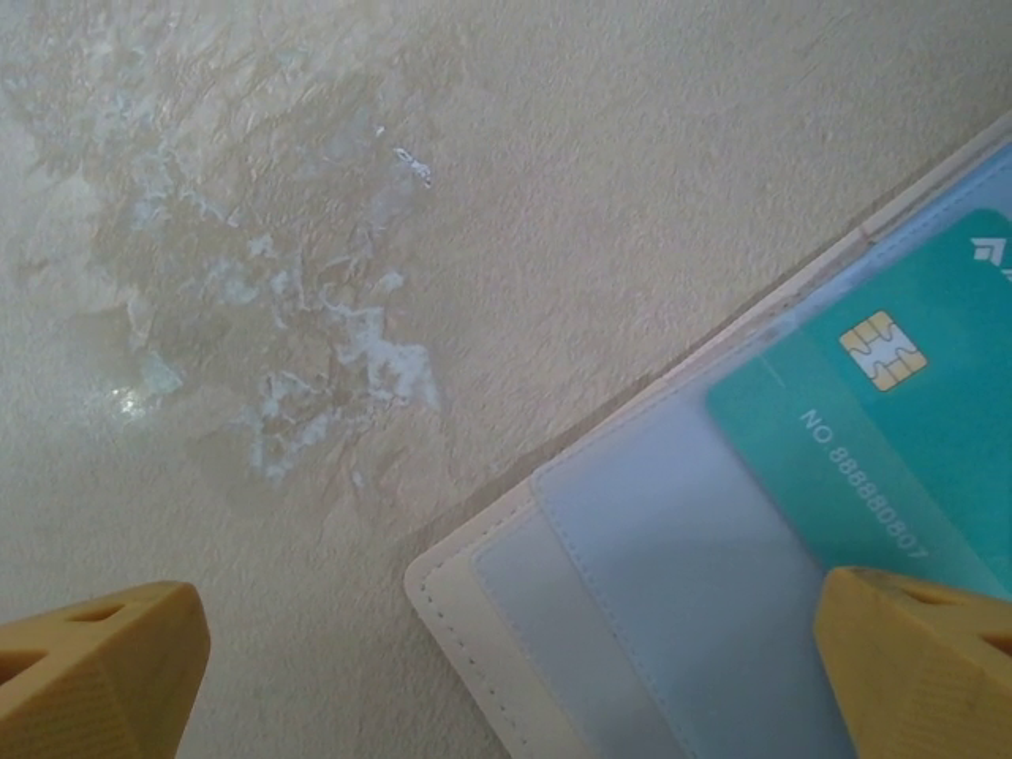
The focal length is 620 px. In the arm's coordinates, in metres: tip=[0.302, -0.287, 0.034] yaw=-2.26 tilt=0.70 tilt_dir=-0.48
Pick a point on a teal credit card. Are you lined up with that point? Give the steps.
Teal credit card: pixel (870, 422)
Spot straight below the gripper: (520, 588)
Error right in the image ≈ 0.058 m
Error up in the image ≈ 0.027 m
Image right, in the arm's axes = (cos(yaw), sin(yaw)) = (cos(-2.26), sin(-2.26)) = (-0.636, -0.772)
Image up, in the arm's axes = (-sin(yaw), cos(yaw)) = (0.772, -0.636)
Move = error right × image right + error up × image up = 0.058 × (-0.636, -0.772) + 0.027 × (0.772, -0.636) = (-0.016, -0.062) m
Target = tip + move = (0.302, -0.287) + (-0.016, -0.062) = (0.286, -0.349) m
Length of the move = √((-0.016)² + (-0.062)²) = 0.064 m
Lined up (within 0.02 m)? 0.064 ≥ 0.02, so no
